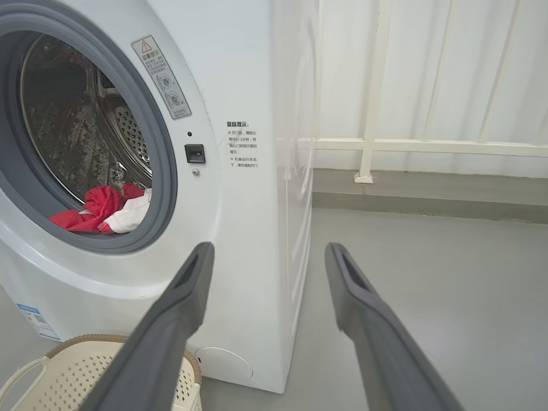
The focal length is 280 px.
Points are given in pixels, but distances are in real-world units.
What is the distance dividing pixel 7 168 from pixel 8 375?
0.466 metres

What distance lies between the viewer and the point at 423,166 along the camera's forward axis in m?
1.102

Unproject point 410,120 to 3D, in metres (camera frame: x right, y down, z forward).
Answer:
(0.476, -0.300, 0.993)

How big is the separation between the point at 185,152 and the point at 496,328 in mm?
712

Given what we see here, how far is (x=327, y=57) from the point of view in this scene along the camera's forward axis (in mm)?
914

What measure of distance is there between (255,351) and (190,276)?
389 millimetres

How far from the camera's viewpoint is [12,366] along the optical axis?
1.796ft

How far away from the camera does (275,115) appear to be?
0.250 m

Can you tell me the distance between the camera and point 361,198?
1000 mm

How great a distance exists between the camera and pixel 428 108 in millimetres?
964

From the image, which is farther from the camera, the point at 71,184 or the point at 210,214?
the point at 71,184

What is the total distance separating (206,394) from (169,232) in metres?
0.333

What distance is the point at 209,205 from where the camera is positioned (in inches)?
12.81

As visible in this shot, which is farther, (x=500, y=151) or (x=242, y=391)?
(x=500, y=151)

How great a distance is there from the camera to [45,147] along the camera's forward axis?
0.467 metres

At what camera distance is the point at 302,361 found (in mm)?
547

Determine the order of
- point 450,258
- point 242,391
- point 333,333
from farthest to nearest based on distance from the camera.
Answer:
point 450,258 → point 333,333 → point 242,391

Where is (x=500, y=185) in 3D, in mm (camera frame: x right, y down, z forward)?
(804, -70, 1010)

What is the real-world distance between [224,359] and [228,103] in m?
0.396

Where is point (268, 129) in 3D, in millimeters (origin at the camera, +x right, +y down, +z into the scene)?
(-6, -69, 253)

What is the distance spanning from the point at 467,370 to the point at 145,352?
2.175ft

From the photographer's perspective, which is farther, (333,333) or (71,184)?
(333,333)

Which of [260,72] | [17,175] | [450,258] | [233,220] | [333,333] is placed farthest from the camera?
[450,258]
